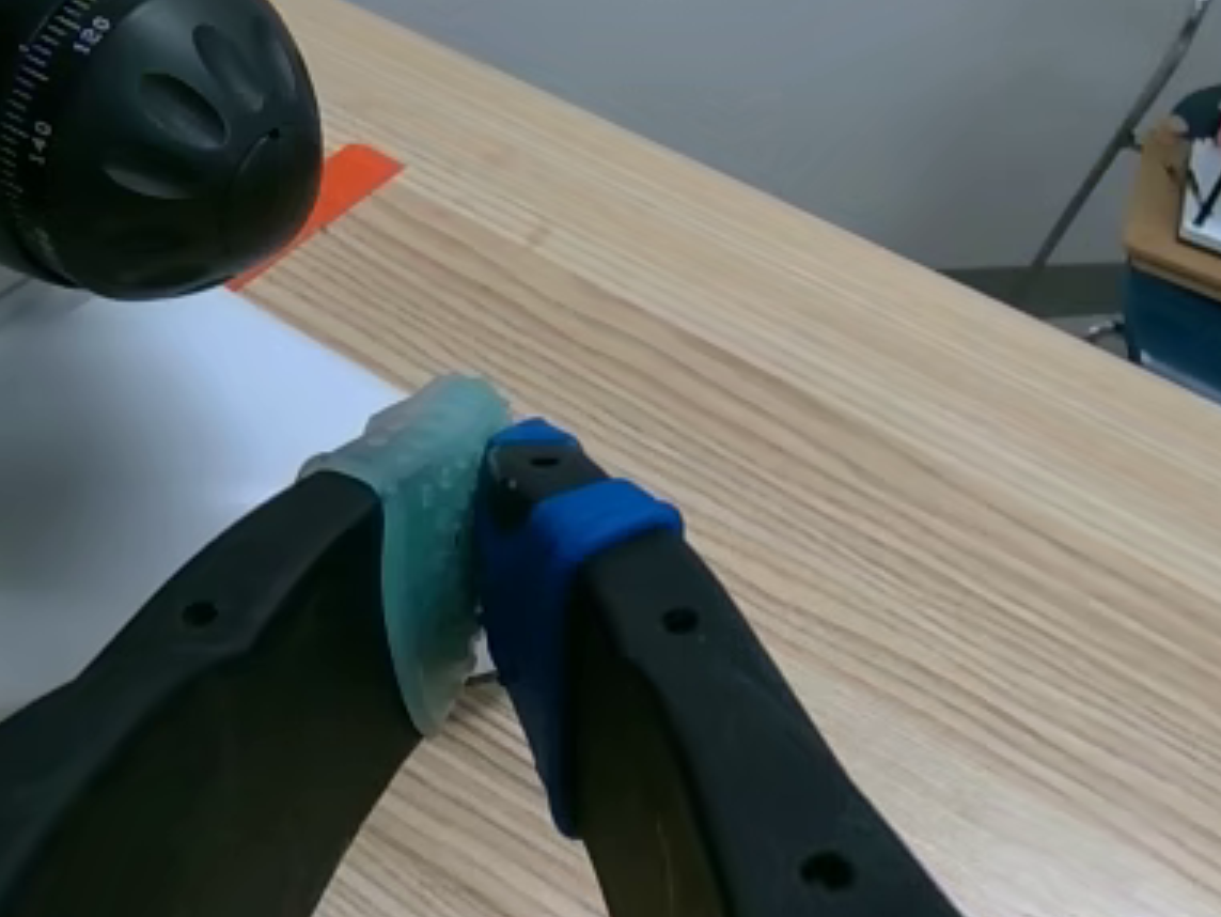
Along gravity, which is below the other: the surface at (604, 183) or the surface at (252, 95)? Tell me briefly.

It's the surface at (604, 183).

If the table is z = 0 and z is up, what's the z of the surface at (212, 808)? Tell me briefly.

Its height is 15.1 cm.

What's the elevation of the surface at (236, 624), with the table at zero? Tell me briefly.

Its height is 15.6 cm.

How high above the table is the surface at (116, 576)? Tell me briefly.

It's 5.3 cm up.

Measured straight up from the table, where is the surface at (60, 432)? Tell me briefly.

Its height is 6.1 cm.

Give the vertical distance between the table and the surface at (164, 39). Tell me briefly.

Its height is 14.2 cm.

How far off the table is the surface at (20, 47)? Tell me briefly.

It's 14.2 cm up.

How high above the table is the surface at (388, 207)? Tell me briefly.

Its height is 0.0 cm.

